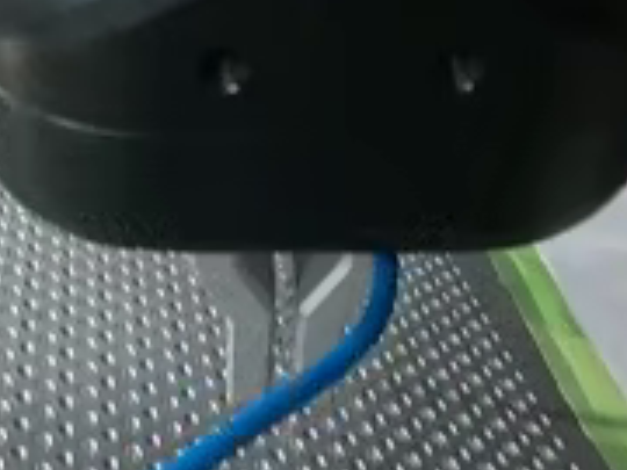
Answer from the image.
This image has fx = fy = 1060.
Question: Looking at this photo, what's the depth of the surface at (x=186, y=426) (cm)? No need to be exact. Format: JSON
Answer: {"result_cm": 49}

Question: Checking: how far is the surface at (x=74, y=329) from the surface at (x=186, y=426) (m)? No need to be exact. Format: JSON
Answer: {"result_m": 0.09}

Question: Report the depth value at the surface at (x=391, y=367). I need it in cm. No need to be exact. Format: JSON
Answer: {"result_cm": 59}

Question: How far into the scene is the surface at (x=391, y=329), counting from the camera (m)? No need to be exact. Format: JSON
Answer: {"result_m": 0.63}

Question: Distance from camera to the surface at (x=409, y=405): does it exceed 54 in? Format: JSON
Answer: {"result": false}

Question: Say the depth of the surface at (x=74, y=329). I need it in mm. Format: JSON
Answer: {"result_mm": 530}

